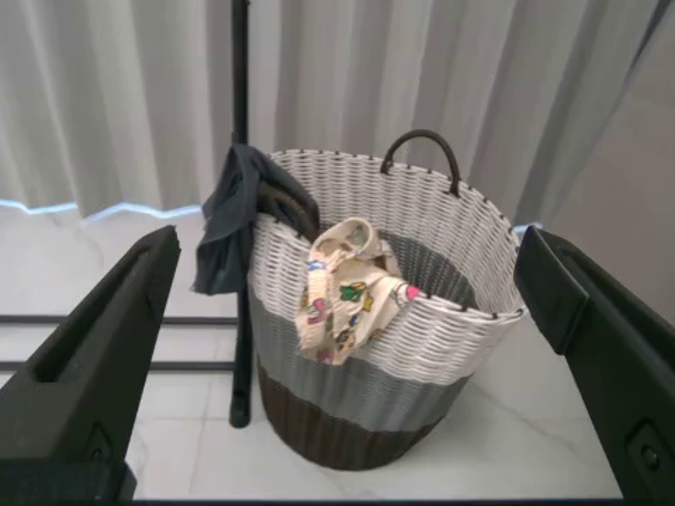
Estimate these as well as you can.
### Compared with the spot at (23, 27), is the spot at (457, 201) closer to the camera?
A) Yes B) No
A) Yes

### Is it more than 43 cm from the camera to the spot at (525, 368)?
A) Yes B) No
A) Yes

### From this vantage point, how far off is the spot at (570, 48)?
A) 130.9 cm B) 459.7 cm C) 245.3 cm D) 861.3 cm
A) 130.9 cm

